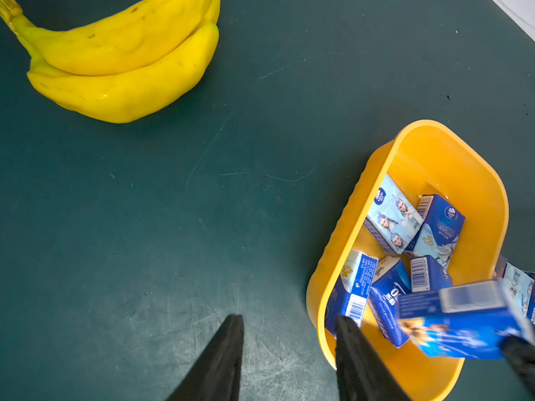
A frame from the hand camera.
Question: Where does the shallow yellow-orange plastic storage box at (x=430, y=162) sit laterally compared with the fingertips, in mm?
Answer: 170 millimetres to the right, approximately.

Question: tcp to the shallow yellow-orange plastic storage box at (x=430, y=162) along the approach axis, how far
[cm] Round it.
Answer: I'd say 21 centimetres.

